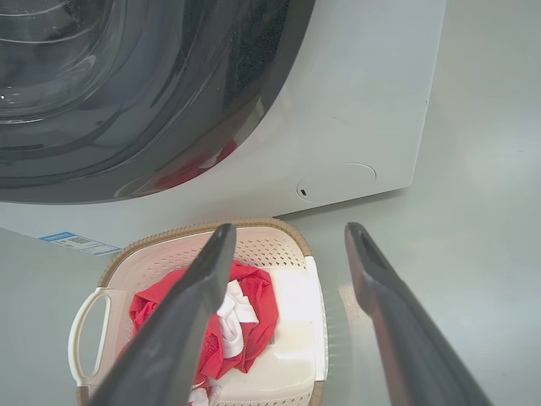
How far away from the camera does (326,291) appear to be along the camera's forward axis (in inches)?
15.67

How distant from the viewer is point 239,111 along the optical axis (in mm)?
226

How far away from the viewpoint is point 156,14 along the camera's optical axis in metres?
0.175

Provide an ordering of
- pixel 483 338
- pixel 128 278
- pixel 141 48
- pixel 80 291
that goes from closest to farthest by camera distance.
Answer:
pixel 141 48
pixel 483 338
pixel 128 278
pixel 80 291

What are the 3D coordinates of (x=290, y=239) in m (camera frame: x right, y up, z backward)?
(0.022, -0.041, -0.302)

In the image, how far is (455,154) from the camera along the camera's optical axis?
420 mm

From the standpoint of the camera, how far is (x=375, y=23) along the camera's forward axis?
197mm

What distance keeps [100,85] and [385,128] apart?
0.826 feet

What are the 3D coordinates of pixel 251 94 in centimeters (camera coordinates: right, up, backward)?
(-1.3, 7.9, -21.2)

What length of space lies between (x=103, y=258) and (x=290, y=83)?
0.578 m

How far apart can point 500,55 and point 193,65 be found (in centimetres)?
57.0

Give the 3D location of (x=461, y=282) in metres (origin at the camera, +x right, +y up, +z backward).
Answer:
(0.252, -0.104, -0.334)

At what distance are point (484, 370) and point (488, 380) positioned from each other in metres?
0.011

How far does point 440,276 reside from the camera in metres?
0.347

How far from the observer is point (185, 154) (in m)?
0.262

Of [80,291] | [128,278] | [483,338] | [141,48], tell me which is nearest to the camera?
[141,48]

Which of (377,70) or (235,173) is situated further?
(235,173)

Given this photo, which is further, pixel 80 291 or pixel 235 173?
pixel 80 291

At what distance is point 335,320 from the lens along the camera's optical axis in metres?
0.372

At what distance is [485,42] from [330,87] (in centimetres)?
48.4

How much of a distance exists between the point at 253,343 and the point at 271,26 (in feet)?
1.111

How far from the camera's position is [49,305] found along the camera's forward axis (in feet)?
2.044

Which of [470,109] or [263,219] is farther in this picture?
[470,109]
